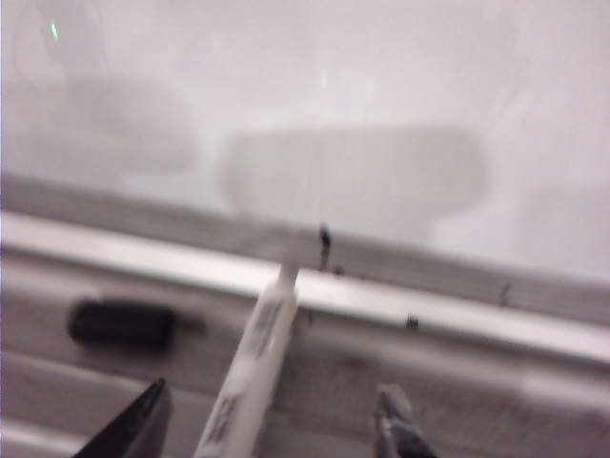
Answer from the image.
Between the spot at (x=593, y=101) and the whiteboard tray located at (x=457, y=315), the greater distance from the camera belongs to the whiteboard tray located at (x=457, y=315).
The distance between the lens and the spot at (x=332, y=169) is 0.13 m.
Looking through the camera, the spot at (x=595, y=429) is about 0.14 m away.
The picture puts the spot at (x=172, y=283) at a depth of 0.17 m.
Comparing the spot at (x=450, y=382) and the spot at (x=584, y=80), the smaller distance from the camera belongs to the spot at (x=584, y=80).
